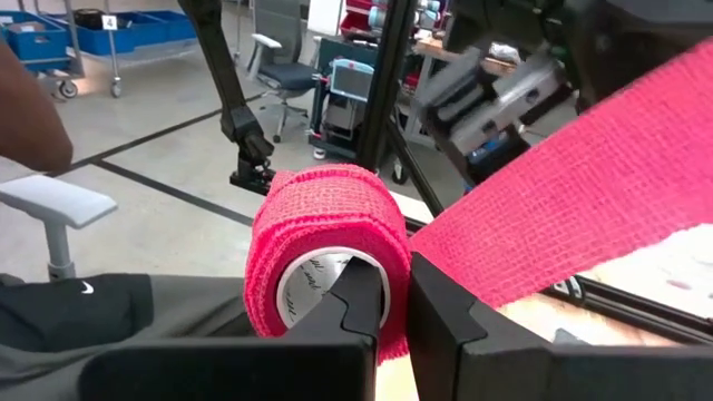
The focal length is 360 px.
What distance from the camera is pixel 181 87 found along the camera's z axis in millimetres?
3558

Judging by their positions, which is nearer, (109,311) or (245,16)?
(109,311)

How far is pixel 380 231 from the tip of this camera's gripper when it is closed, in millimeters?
22

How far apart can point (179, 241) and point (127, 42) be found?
2435 millimetres

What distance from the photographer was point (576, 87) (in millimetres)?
135

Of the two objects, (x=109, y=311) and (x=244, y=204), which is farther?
(x=244, y=204)

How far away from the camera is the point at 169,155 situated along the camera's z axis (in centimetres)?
248.1

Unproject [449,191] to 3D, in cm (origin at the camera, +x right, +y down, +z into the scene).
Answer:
(67.2, -8.3, 265.7)

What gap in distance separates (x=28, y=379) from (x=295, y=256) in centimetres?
70.9

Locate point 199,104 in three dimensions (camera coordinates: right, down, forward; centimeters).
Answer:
(-145.2, -89.9, 328.5)

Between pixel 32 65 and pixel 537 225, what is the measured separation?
3666 mm

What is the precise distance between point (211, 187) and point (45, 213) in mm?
1584

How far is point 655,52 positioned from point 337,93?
248.4cm

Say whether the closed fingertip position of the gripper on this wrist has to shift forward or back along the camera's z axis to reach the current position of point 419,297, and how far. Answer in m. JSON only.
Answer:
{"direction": "back", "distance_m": 0.029}

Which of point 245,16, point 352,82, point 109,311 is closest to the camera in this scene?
point 109,311

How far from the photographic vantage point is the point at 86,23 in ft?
9.582

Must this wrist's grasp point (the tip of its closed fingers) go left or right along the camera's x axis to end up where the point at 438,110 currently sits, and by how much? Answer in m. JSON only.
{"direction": "right", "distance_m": 0.021}

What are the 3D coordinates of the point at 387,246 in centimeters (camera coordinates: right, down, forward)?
(0.7, 1.1, 9.1)

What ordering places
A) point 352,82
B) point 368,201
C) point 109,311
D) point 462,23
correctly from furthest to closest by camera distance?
point 352,82, point 109,311, point 462,23, point 368,201

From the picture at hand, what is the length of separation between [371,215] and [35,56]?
142.69 inches

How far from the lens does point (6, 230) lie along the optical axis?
1.632 metres

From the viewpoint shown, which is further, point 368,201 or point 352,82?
point 352,82

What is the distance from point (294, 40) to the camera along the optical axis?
3.024 m

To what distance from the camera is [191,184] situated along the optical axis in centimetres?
225.5

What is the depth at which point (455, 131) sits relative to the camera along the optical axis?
147 millimetres

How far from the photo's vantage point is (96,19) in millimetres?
2943

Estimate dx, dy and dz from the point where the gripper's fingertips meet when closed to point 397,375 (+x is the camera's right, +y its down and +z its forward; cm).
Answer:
(4.0, 21.0, 36.2)
